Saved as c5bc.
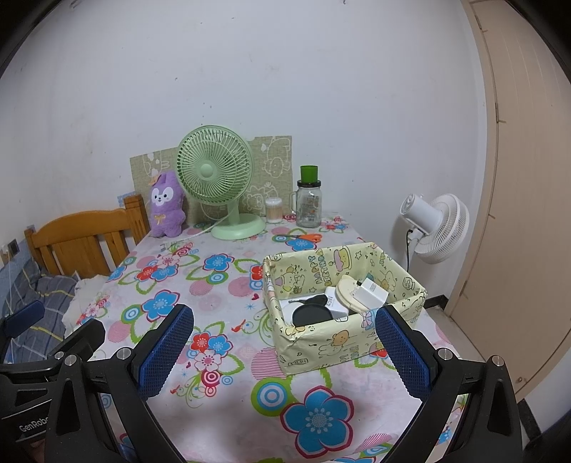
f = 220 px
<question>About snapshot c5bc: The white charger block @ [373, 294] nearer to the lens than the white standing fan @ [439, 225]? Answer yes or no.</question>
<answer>Yes.</answer>
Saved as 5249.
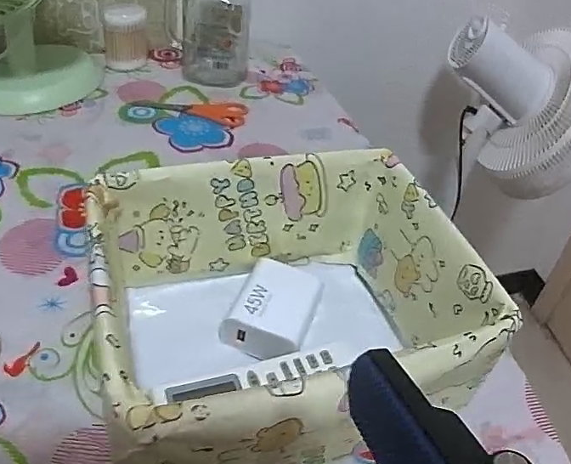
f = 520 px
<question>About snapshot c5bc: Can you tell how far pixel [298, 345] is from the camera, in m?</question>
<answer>0.209 meters.</answer>
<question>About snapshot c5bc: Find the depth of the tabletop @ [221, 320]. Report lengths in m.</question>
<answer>0.345 meters.</answer>
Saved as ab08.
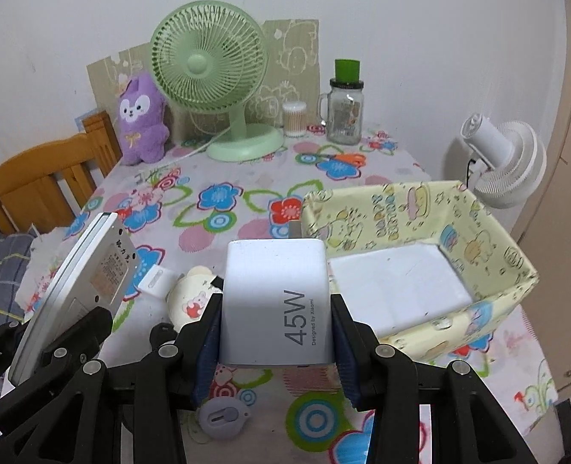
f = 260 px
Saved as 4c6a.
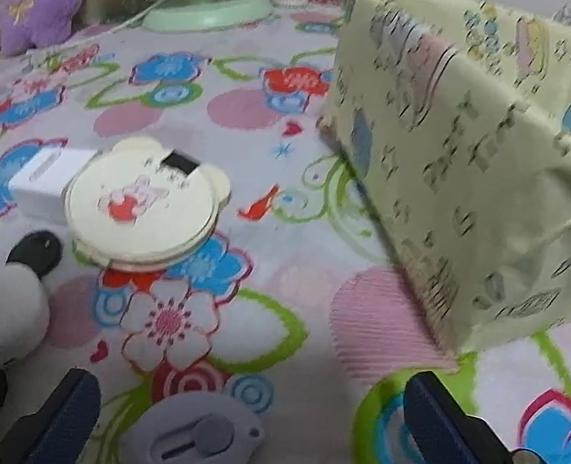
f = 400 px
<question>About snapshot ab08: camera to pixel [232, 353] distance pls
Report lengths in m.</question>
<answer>0.092 meters.</answer>
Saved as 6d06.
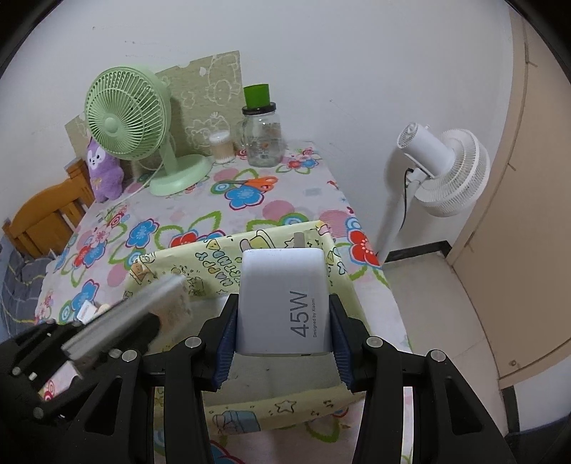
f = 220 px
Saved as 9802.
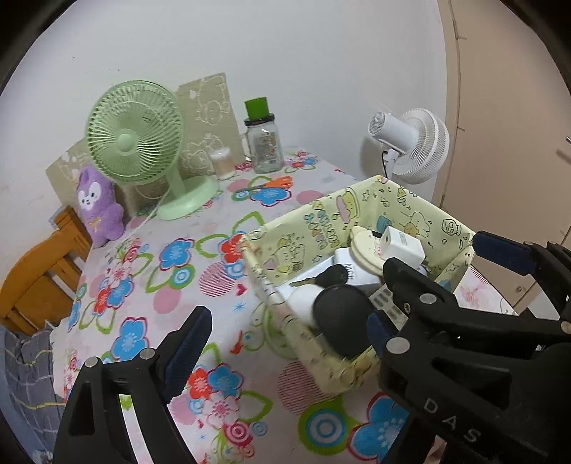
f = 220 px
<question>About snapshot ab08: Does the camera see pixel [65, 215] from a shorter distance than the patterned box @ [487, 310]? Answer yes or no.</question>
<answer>No.</answer>
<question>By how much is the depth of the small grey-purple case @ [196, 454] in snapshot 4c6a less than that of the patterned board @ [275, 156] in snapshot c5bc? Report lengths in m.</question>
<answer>0.598 meters.</answer>
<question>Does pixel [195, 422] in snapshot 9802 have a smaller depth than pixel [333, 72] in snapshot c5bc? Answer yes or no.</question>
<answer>Yes.</answer>
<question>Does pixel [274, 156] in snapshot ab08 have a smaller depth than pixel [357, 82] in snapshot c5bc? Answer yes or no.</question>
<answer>Yes.</answer>
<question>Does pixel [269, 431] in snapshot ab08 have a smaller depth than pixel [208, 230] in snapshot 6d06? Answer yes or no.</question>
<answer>Yes.</answer>
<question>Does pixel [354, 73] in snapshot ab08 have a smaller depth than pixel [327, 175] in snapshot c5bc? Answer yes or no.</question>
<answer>Yes.</answer>
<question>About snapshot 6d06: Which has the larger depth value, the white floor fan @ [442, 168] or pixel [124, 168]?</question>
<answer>Pixel [124, 168].</answer>
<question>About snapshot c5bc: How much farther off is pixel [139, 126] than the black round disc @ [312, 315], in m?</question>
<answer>0.283 meters.</answer>
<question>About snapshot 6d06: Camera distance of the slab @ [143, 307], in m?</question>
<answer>0.120 meters.</answer>
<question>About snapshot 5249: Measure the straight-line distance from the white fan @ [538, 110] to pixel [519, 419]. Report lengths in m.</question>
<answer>0.549 meters.</answer>
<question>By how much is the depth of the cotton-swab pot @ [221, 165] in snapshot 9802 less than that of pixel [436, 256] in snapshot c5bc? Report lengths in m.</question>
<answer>0.134 meters.</answer>
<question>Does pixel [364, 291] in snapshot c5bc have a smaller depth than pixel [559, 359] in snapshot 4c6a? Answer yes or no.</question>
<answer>No.</answer>
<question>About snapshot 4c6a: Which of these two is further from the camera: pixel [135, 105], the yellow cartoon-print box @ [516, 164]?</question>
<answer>Pixel [135, 105].</answer>
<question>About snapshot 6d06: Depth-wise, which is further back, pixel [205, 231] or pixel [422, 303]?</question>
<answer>Pixel [422, 303].</answer>
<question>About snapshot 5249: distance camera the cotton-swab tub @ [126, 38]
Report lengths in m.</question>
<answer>0.593 meters.</answer>
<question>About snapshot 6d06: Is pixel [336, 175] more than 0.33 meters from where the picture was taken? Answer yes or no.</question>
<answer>Yes.</answer>
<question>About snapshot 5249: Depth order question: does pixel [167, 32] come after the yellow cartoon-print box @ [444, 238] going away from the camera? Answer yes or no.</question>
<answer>Yes.</answer>
